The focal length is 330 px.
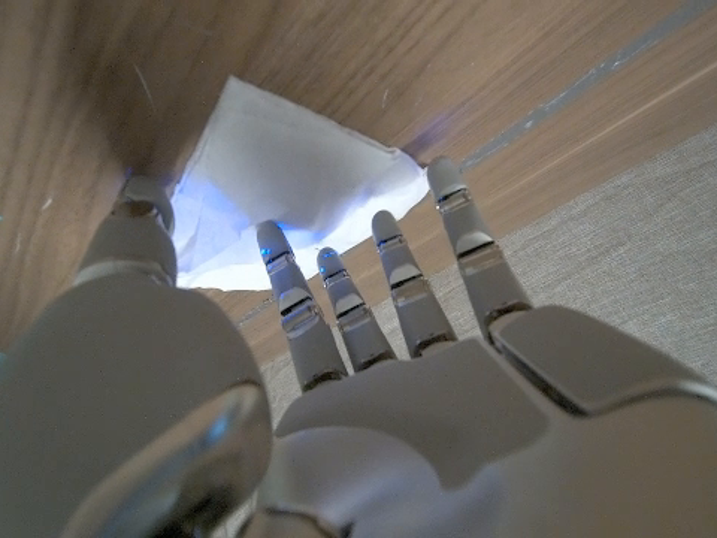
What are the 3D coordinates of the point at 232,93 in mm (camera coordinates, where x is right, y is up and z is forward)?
(-42, 54, 109)

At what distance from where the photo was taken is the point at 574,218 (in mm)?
422

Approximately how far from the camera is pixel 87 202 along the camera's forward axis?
0.411 ft

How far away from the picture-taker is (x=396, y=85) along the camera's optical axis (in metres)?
0.138

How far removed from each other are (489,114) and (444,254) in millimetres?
252

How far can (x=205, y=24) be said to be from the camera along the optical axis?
9.0cm

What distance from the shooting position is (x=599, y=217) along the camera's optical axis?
40.9 centimetres

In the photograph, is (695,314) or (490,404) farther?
(695,314)

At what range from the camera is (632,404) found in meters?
0.056

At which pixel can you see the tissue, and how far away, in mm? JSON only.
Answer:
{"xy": [292, 165], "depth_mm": 140}

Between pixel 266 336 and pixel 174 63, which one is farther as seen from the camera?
pixel 266 336

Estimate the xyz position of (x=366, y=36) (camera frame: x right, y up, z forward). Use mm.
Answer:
(2, 71, 113)

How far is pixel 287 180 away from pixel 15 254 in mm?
121

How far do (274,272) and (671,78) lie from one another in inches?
11.13

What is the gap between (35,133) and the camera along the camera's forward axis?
0.310 ft

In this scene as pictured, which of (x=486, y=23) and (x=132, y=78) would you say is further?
(x=486, y=23)

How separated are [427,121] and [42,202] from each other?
0.166m

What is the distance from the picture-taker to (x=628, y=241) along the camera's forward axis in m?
0.393
